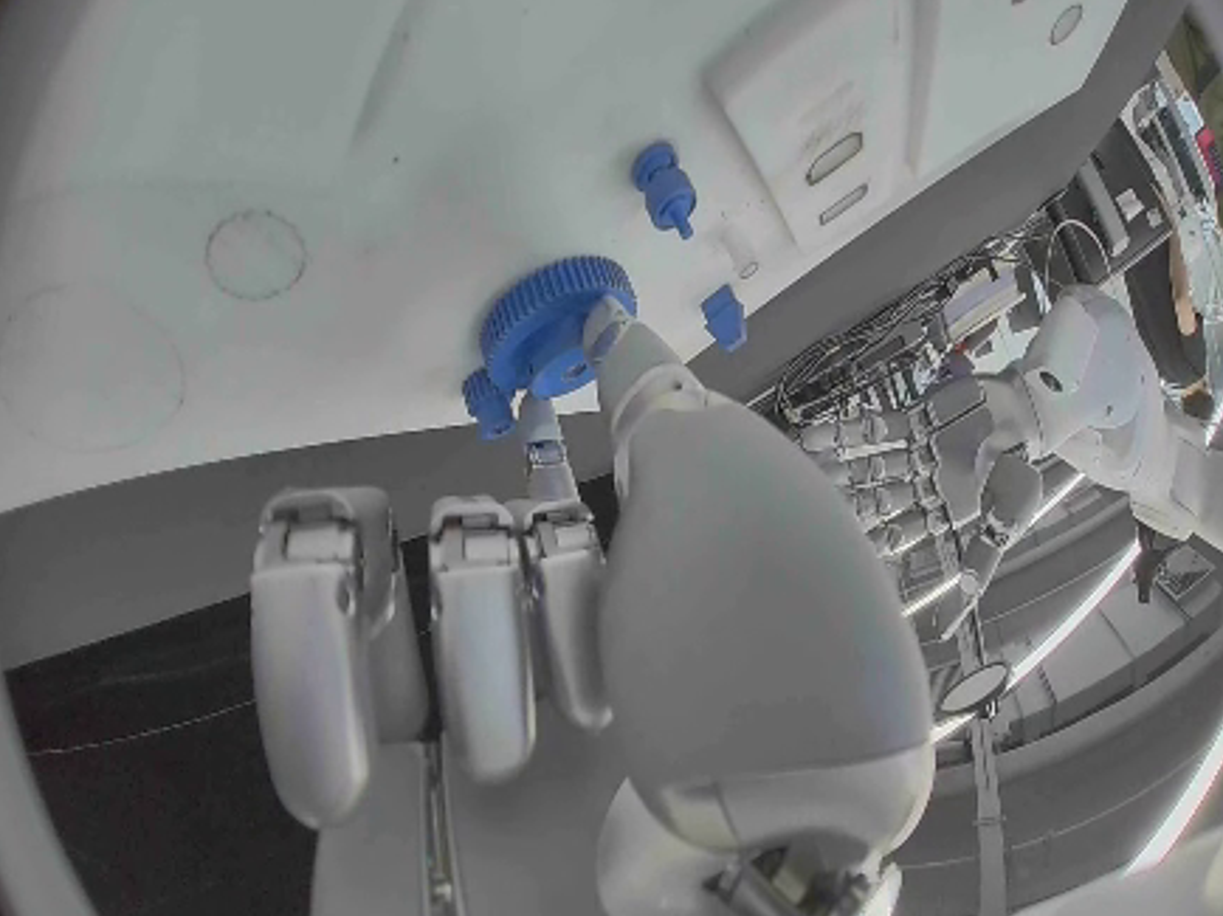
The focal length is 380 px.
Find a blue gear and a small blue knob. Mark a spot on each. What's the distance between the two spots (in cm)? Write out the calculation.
Blue gear: pixel (531, 336), depth ≈ 12.2 cm
Small blue knob: pixel (722, 314), depth ≈ 18.3 cm
Difference in the image plane ≈ 8.2 cm
Depth difference = 18.3 - 12.2 = 6.1 cm
Total distance = sqrt(difference in the image plane^2 + depth difference^2) = sqrt(8.2^2 + 6.1^2) = 10.2 cm
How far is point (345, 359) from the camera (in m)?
0.096
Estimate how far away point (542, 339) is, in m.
0.122
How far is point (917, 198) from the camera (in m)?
0.184
